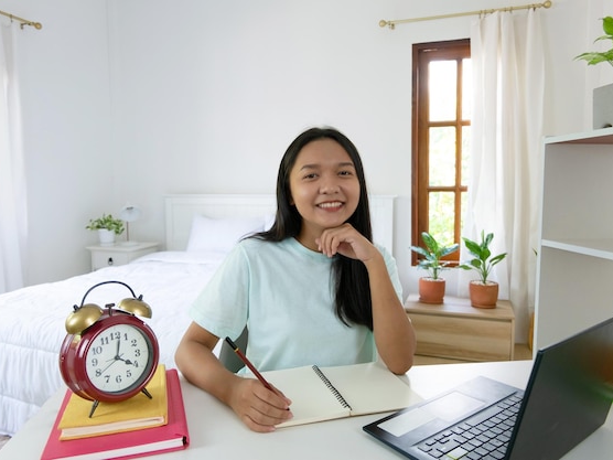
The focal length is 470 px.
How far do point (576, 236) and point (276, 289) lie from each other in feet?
2.55

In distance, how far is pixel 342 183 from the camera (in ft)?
3.60

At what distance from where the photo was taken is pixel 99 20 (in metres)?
4.03

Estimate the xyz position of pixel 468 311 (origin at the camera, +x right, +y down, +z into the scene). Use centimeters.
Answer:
(99, 50, 290)

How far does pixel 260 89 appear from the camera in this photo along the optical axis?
3.74 meters

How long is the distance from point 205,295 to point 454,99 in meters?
2.89

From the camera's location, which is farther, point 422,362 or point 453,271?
point 453,271

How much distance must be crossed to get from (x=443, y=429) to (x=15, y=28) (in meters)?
3.82

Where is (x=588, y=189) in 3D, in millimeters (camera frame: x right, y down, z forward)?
(715, -104, 1201)

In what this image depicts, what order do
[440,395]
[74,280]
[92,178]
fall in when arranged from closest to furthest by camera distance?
[440,395] < [74,280] < [92,178]

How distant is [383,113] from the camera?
347 cm

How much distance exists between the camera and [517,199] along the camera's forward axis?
3.09 metres

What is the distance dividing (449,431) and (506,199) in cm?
268

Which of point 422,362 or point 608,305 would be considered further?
point 422,362

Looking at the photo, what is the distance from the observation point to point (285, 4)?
11.9 ft

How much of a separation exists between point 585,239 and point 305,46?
289 cm

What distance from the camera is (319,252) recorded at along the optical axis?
1.18 meters

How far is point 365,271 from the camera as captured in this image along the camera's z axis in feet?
3.81

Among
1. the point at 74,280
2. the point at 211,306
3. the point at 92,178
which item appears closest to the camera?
the point at 211,306

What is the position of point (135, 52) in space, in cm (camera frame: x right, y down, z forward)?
(-151, -156, 406)

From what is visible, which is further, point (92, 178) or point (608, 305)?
point (92, 178)

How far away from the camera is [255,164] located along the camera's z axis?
381 centimetres

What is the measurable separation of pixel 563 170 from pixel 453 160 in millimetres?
2353
